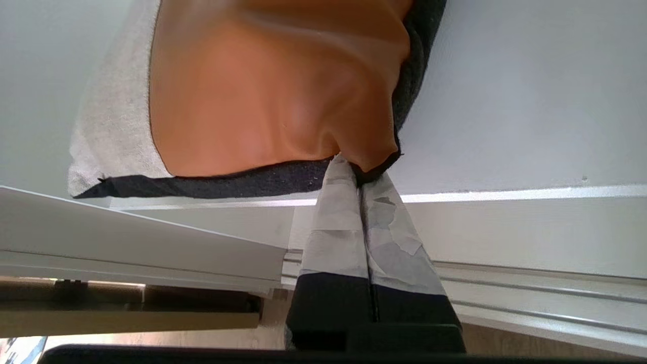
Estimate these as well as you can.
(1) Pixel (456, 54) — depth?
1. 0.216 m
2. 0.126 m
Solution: 1. 0.216 m
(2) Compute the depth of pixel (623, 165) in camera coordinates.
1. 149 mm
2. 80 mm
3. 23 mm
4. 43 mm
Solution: 1. 149 mm
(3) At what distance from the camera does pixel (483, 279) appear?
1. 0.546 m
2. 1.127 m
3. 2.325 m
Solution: 1. 0.546 m
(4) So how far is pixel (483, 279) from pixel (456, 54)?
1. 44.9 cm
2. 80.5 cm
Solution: 1. 44.9 cm
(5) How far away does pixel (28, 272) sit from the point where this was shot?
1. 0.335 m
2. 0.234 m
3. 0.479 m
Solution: 3. 0.479 m
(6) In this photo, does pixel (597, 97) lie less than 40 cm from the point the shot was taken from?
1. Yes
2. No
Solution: 1. Yes
